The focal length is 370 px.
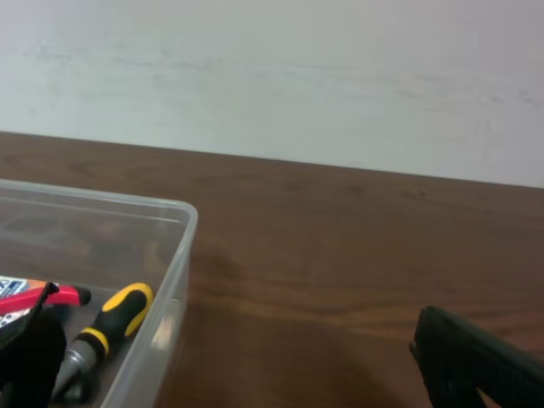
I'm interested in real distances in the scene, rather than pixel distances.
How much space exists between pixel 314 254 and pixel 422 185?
26.9cm

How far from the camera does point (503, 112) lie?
0.563 metres

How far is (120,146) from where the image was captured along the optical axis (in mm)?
606

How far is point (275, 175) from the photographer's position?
0.567m

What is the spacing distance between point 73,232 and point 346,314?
256mm

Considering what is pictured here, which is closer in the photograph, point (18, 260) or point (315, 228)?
point (18, 260)

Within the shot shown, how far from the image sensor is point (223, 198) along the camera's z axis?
19.28 inches

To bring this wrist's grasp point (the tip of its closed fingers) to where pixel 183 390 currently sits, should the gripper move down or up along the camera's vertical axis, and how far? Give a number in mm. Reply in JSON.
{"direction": "down", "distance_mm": 98}

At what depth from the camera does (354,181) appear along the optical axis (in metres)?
0.572

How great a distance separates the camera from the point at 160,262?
31.7 centimetres

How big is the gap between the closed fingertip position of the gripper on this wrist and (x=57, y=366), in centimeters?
4.6

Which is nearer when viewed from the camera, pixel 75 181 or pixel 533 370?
pixel 533 370

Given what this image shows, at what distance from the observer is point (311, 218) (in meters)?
0.473

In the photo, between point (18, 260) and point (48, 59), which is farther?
point (48, 59)

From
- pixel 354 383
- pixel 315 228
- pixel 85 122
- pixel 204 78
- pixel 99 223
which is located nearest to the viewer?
pixel 354 383

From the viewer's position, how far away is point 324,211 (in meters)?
0.490

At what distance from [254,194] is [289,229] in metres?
0.091

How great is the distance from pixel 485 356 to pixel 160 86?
587 mm

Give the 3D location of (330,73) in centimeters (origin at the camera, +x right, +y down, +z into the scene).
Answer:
(8.4, -19.2, 54.8)

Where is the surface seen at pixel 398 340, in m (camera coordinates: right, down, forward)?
(0.105, 0.115, 0.319)

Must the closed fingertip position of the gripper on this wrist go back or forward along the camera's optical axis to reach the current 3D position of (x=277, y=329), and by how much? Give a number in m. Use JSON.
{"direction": "forward", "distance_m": 0.219}

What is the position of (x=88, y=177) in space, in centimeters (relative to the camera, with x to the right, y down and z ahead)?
(-26.3, -3.8, 50.4)

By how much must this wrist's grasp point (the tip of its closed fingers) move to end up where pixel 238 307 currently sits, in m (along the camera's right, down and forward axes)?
(-0.021, 0.059, 0.235)

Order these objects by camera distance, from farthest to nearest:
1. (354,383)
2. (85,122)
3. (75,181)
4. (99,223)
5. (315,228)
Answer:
(85,122) > (75,181) > (315,228) > (99,223) > (354,383)

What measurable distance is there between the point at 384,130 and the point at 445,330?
537mm

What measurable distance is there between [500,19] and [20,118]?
760mm

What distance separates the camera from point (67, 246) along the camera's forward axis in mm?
324
